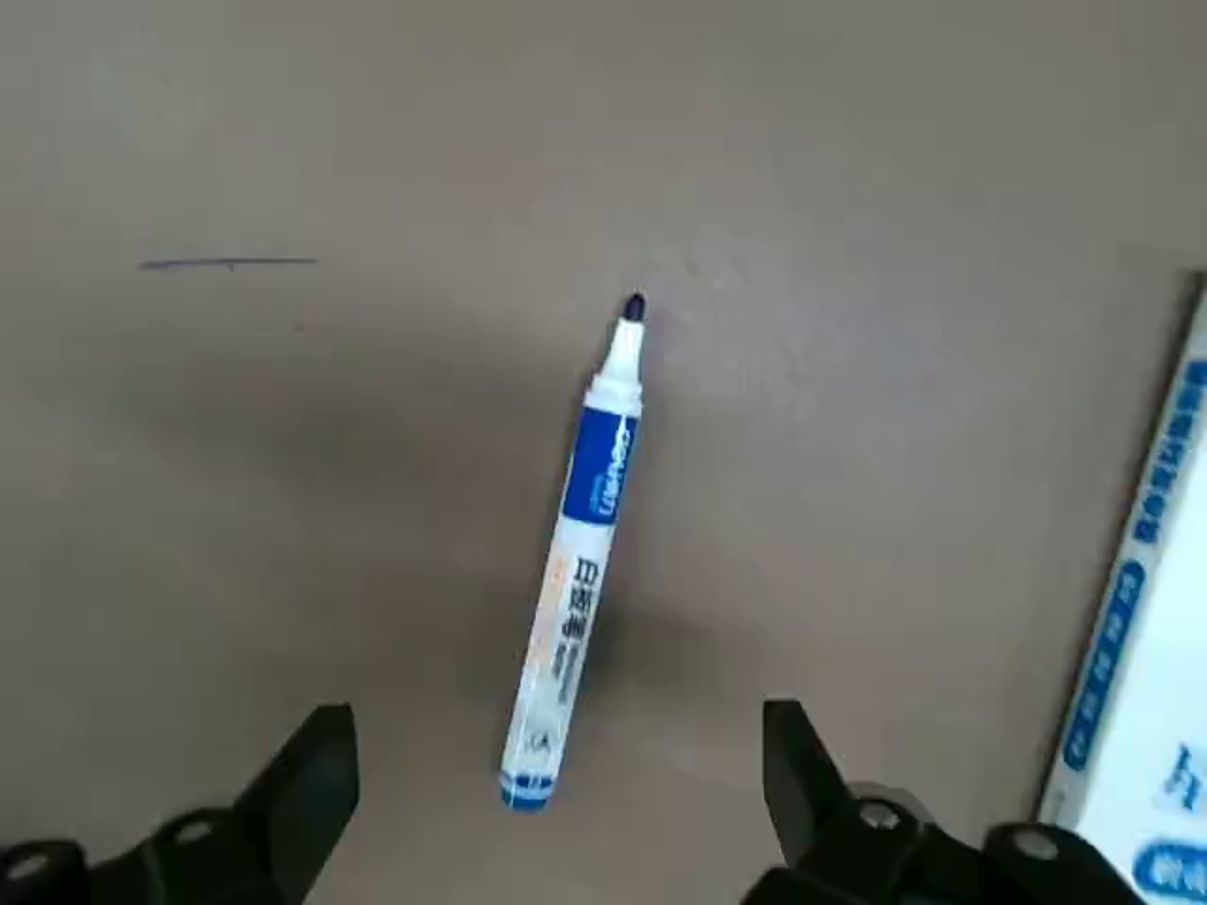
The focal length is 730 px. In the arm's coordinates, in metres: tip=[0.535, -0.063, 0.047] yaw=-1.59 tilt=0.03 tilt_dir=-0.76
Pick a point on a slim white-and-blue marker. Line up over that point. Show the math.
Slim white-and-blue marker: at (572, 566)
Where the gripper would land: (570, 657)
Offset right in the image ≈ 0.001 m
Offset up in the image ≈ 0.023 m
Image right, in the arm's axes = (cos(yaw), sin(yaw)) = (cos(-1.59), sin(-1.59)) = (-0.019, -1.000)
Image up, in the arm's axes = (-sin(yaw), cos(yaw)) = (1.000, -0.019)
Move = offset right × image right + offset up × image up = 0.001 × (-0.019, -1.000) + 0.023 × (1.000, -0.019) = (0.023, -0.001) m
Target = tip + move = (0.535, -0.063) + (0.023, -0.001) = (0.558, -0.064) m
Length of the move = √(0.023² + (-0.001)²) = 0.023 m
Lined up before the move (within 0.02 m)? 0.023 ≥ 0.02, so no
